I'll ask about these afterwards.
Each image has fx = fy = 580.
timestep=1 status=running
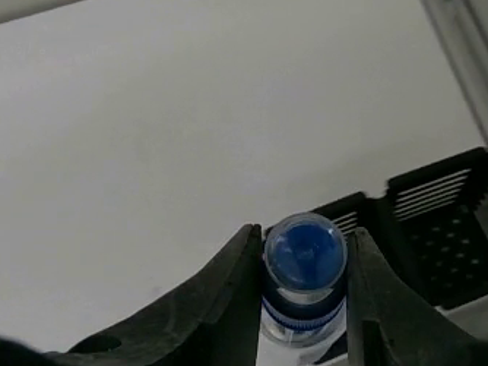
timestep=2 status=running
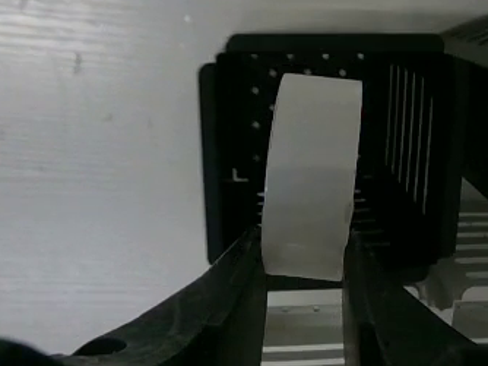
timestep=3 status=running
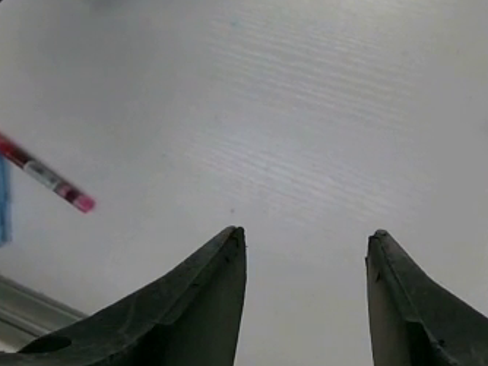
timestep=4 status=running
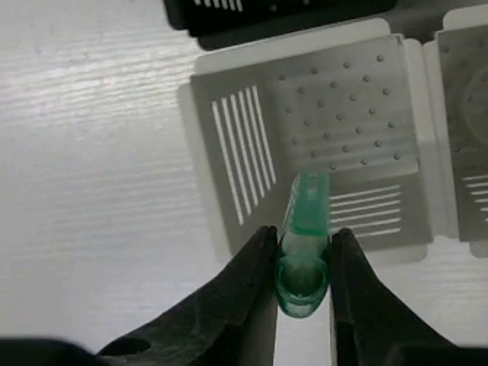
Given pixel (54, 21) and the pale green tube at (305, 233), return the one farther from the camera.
pixel (54, 21)

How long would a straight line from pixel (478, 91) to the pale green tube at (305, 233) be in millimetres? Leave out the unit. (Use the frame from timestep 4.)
174

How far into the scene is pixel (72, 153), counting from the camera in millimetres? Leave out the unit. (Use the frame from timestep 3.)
432

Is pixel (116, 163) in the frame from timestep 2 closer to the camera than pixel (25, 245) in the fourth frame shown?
Yes

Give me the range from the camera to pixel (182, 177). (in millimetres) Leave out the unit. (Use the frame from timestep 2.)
299

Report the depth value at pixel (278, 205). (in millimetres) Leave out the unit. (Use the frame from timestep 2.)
142

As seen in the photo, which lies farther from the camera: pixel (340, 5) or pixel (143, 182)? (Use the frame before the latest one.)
pixel (143, 182)

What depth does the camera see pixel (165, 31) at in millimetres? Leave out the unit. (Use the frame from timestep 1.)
547

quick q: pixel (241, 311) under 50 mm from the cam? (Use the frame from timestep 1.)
No

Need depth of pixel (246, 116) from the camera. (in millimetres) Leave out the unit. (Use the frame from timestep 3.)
354

